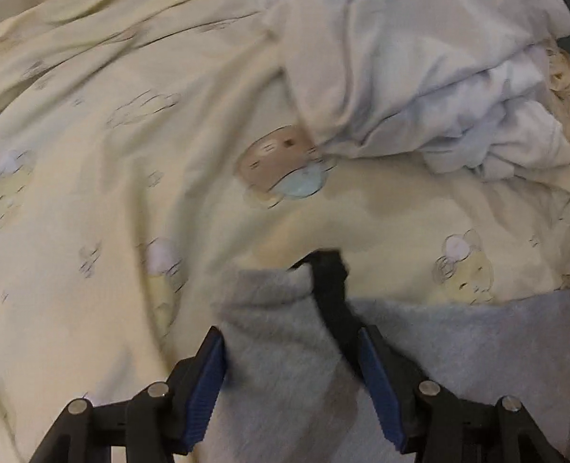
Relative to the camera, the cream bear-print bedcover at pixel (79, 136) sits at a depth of 15.1 cm.
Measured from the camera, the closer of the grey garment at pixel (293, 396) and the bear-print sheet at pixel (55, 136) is the grey garment.
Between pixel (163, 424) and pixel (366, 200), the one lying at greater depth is pixel (366, 200).
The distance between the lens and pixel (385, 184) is 16.3 cm.
